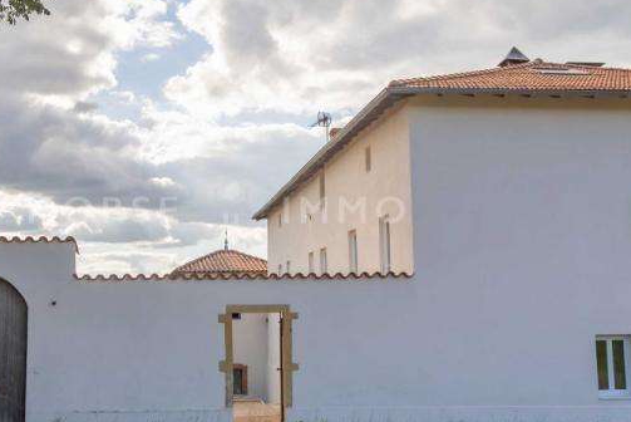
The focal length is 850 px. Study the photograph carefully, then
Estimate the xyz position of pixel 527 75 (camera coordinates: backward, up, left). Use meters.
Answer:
(-16.61, 2.54, -3.91)

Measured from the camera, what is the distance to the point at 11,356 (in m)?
12.4

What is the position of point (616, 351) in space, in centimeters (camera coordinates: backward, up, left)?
(-1527, -238, -505)

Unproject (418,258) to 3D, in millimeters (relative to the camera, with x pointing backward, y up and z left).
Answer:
(-14377, -774, -1644)

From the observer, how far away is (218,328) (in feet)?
43.2

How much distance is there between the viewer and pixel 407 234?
14.8 m

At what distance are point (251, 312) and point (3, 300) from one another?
12.5ft

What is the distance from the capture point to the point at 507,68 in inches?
718

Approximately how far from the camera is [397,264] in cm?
1543

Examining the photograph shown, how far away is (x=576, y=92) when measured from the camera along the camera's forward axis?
594 inches

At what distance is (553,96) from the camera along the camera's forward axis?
1516 centimetres

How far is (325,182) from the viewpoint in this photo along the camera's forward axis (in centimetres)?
2159

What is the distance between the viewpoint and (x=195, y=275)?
526 inches
